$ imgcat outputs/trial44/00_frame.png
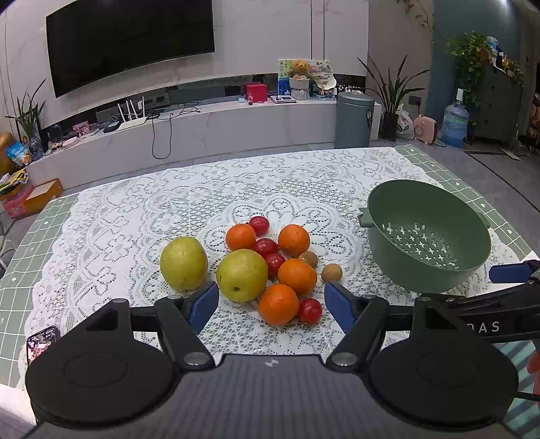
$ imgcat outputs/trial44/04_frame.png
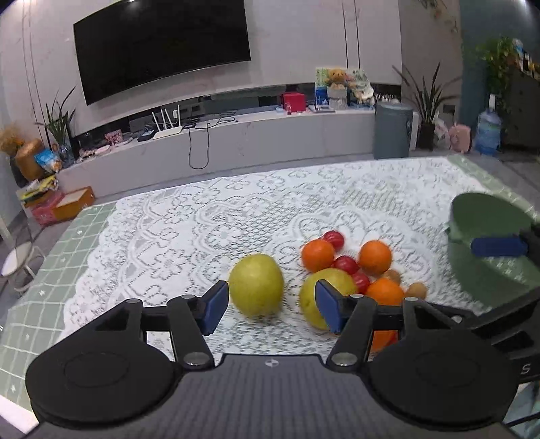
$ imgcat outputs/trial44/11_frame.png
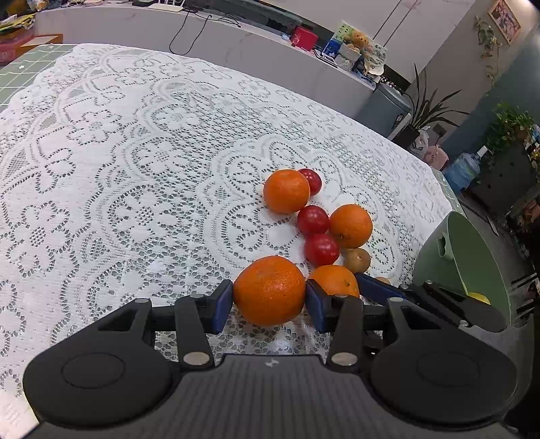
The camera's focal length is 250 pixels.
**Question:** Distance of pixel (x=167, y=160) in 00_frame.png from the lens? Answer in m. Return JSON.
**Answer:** {"answer_m": 1.55}

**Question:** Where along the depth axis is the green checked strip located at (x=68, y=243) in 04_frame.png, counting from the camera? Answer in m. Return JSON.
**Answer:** {"answer_m": 0.44}

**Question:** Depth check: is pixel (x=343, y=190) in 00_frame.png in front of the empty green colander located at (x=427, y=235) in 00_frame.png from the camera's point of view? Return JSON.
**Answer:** {"answer": false}

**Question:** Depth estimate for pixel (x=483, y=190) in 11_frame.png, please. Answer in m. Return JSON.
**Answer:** {"answer_m": 2.05}

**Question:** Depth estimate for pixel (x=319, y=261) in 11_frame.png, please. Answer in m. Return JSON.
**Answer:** {"answer_m": 0.22}

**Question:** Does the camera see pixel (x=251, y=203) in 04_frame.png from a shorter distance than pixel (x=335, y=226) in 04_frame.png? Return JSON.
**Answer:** {"answer": false}

